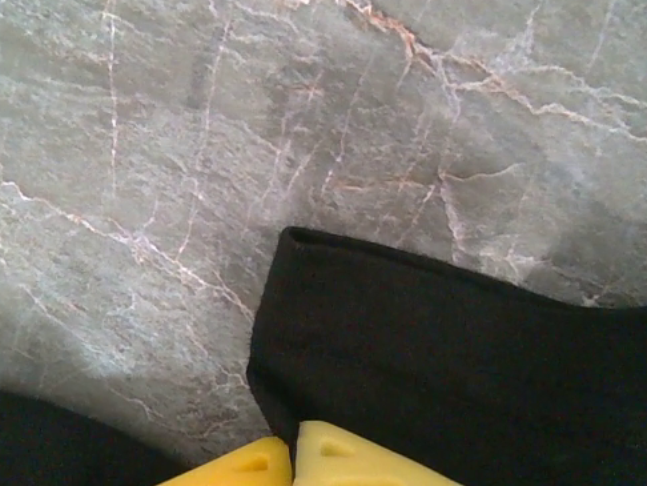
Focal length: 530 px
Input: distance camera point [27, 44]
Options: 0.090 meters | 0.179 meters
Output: 0.090 meters
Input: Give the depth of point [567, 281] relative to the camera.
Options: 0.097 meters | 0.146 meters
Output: 0.097 meters
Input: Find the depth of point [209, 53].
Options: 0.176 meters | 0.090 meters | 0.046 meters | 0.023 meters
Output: 0.090 meters
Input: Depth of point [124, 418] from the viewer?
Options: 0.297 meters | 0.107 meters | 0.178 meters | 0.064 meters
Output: 0.107 meters
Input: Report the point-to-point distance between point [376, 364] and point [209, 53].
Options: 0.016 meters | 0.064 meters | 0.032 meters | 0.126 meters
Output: 0.064 meters
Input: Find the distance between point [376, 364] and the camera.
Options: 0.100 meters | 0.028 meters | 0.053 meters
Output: 0.100 meters
